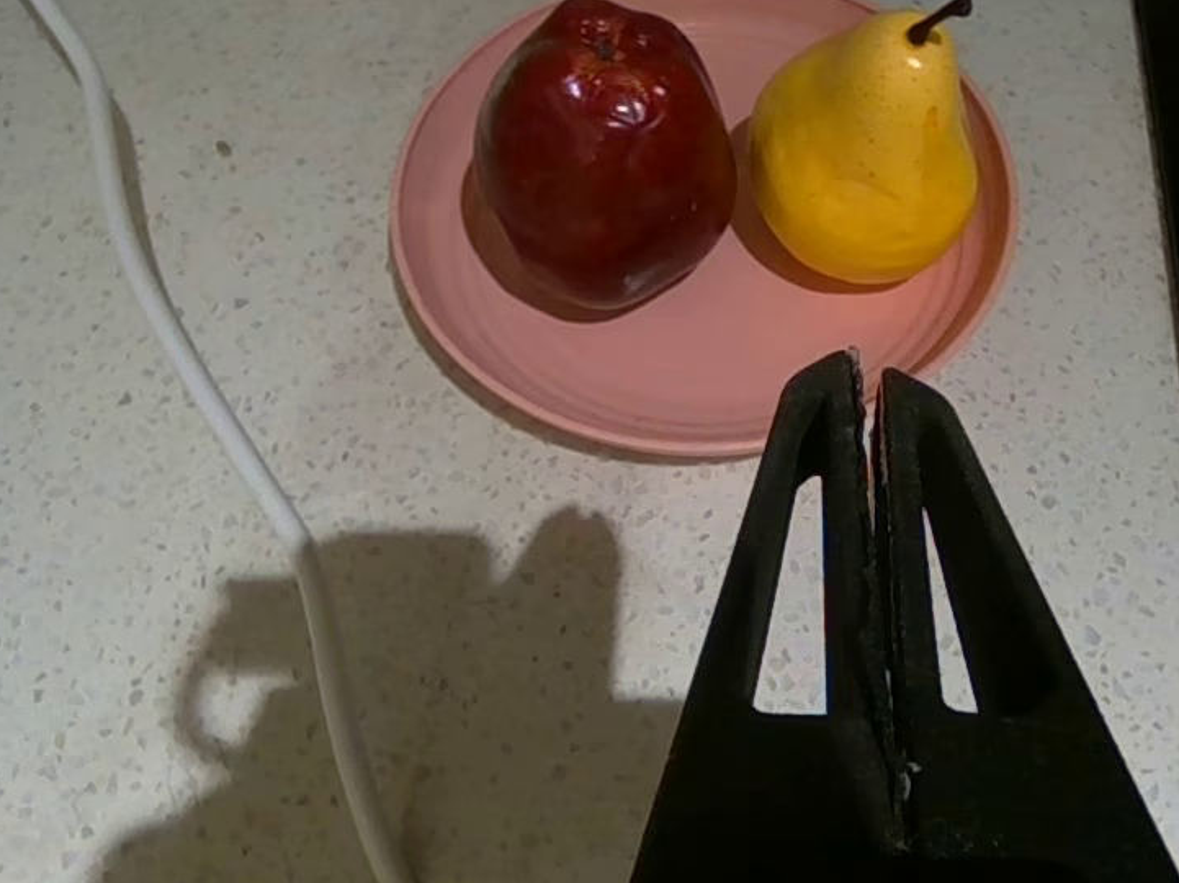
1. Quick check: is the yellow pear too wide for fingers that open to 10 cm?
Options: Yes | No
No
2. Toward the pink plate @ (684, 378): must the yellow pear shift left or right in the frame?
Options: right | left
left
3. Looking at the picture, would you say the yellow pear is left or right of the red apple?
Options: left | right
right
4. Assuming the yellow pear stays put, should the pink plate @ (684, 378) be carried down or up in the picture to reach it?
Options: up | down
up
